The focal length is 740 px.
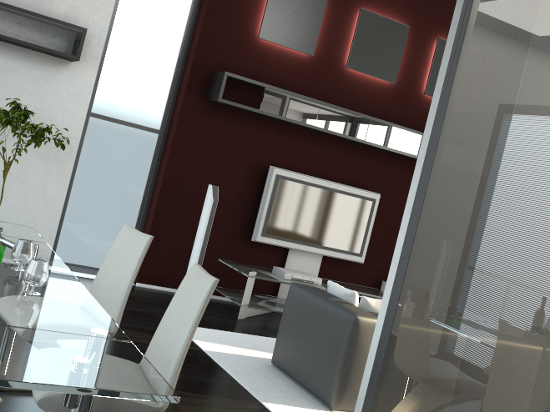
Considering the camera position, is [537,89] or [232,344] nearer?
[537,89]

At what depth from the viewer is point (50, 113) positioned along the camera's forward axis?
6778 mm

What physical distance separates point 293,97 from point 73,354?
5595mm

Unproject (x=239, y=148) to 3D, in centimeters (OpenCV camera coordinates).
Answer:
(-38, -61, 770)

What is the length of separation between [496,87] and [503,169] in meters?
0.37

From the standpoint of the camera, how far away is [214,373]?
5.12 m

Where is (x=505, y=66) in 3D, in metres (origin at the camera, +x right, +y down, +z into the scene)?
(0.96, -0.58, 3.09)

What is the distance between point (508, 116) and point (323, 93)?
5125mm

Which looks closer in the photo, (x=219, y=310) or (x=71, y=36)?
(x=71, y=36)

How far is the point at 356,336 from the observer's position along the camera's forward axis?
4911 mm

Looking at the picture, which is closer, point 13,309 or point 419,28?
point 13,309

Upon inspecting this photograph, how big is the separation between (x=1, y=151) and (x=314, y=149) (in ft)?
10.8

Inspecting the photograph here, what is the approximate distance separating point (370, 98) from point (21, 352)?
666 centimetres

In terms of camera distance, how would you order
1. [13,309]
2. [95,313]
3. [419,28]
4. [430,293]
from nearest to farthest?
[13,309]
[95,313]
[430,293]
[419,28]

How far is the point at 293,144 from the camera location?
7.98 m

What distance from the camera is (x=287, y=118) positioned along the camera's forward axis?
756 centimetres

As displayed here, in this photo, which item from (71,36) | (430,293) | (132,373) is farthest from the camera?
(71,36)

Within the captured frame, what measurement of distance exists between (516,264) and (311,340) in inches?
101

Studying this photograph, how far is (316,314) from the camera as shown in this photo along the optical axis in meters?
5.25

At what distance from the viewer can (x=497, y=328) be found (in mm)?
2869

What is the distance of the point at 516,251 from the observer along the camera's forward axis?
2856mm

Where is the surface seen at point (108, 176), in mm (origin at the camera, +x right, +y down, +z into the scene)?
(-1662, -296, 7335)

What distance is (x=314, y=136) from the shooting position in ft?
26.5
